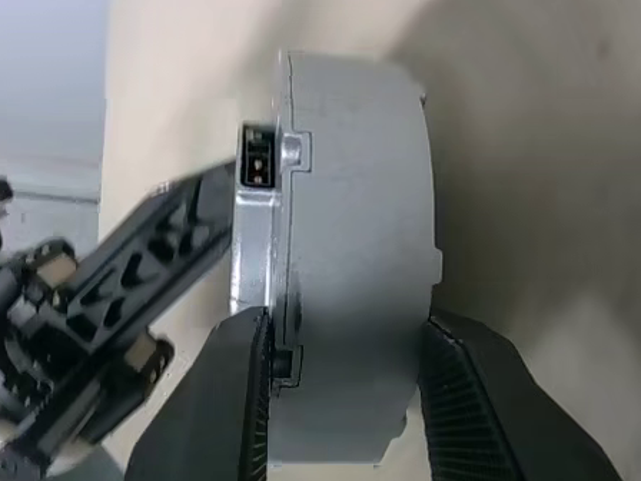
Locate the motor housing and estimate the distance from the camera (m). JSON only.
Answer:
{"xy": [361, 244], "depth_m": 0.092}

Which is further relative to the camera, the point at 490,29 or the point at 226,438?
the point at 490,29

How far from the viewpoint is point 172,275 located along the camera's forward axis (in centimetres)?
15.3

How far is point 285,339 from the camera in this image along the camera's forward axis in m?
0.090

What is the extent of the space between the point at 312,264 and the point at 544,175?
0.160 feet

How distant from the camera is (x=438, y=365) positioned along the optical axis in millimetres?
83

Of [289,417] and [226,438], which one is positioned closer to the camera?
[226,438]

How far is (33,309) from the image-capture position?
15.5 centimetres

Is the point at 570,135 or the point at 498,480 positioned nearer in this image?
the point at 498,480

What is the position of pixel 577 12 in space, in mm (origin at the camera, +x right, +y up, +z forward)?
(45, 40, 103)

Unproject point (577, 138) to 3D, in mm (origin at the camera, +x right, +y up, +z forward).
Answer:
(45, 18, 102)

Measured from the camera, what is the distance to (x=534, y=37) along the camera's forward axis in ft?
0.366

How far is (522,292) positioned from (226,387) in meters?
0.066

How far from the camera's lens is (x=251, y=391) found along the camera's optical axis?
0.069 metres

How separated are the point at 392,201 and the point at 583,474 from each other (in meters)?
0.047

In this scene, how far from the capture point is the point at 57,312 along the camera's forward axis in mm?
154

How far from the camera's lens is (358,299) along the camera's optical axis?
3.58 inches

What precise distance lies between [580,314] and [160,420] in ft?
0.242
